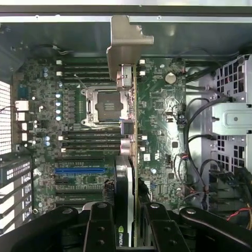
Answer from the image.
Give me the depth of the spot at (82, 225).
9 cm.
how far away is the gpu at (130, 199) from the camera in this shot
13 cm.
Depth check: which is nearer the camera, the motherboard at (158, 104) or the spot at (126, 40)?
The spot at (126, 40).
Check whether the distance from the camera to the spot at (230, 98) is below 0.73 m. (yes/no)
Yes.
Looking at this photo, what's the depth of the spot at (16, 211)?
30 cm.
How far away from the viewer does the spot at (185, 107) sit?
39 cm.
